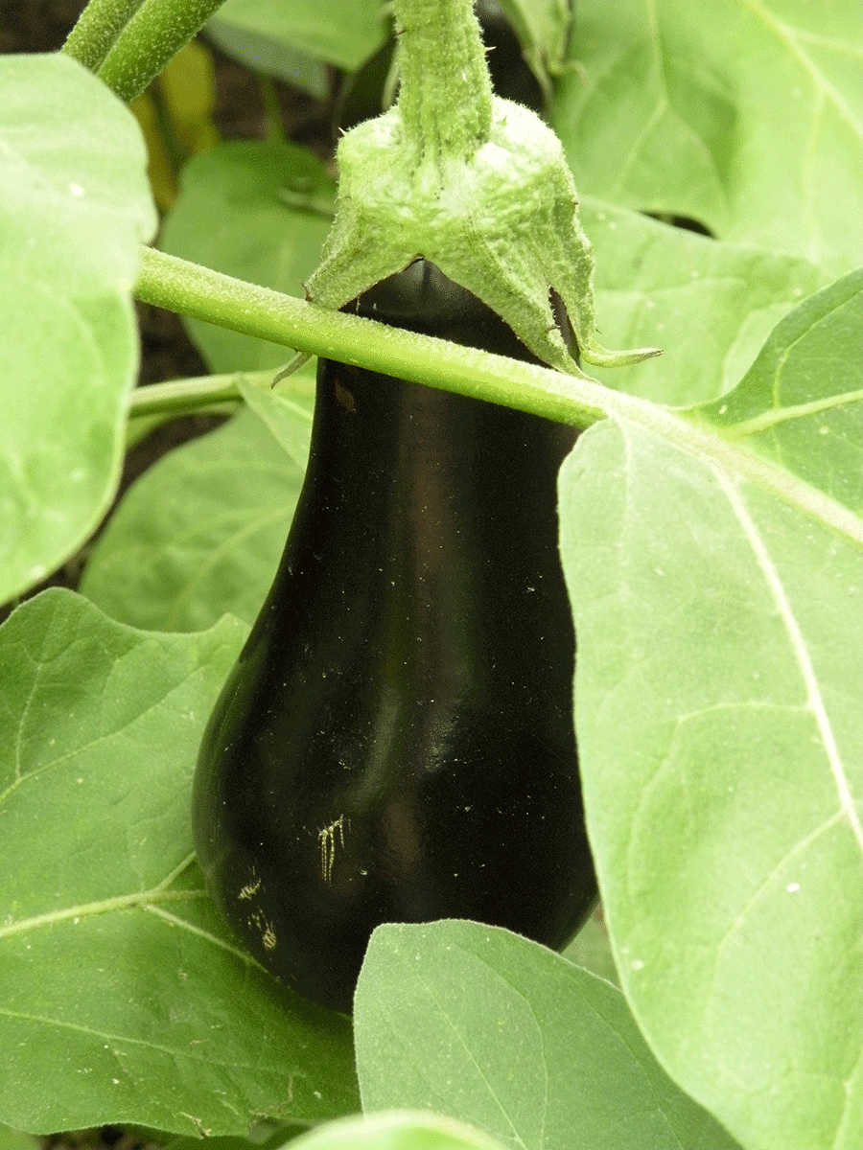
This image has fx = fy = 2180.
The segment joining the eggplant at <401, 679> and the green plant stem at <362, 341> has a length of 8.7 cm.
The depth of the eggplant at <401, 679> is 50.2 cm.
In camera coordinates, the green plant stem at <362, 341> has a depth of 45.6 cm.
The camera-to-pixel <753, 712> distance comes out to 43.7 cm.
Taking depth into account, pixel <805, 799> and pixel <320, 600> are 13.1 cm apart.
